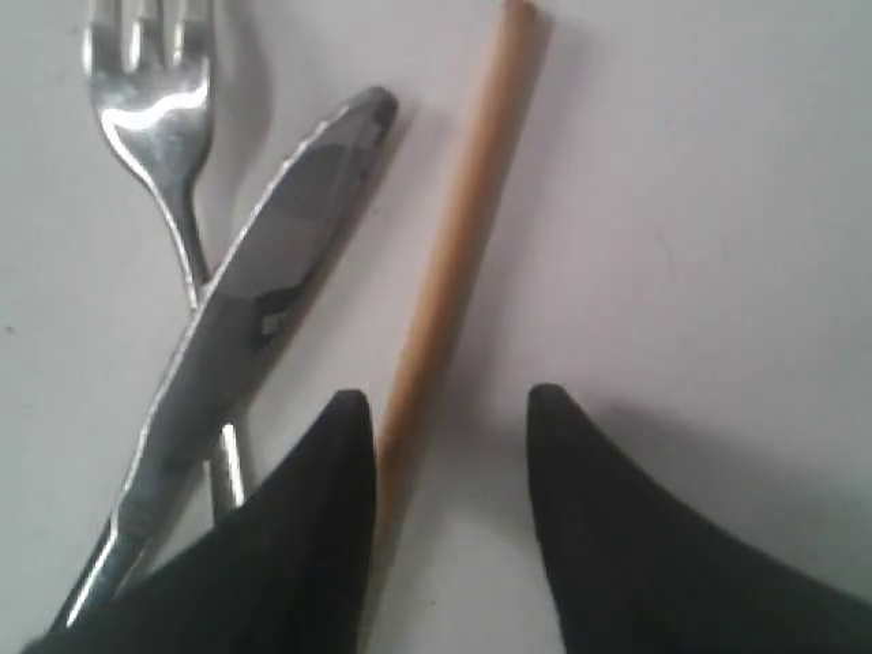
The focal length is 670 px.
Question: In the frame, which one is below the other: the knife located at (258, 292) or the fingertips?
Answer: The fingertips appear below the knife located at (258, 292) in the frame.

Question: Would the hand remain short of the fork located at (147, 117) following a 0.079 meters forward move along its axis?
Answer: no

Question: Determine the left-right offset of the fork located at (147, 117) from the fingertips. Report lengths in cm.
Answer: It's 5.7 centimeters to the left.

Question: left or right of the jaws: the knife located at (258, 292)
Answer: Left for the knife located at (258, 292).

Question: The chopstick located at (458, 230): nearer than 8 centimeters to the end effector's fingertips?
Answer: yes

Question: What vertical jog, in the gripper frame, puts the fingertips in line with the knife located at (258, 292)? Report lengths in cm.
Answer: In gripper coordinates, the vertical correction needed to align with the knife located at (258, 292) is 2.5 centimeters up.

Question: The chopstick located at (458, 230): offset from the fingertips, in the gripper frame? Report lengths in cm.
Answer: You'd move 0.6 centimeters to the right, 3.8 centimeters up and 2.7 centimeters forward.

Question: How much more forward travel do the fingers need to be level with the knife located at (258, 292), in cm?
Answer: It's 2.7 centimeters.

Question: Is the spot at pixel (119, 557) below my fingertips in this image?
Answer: Yes.

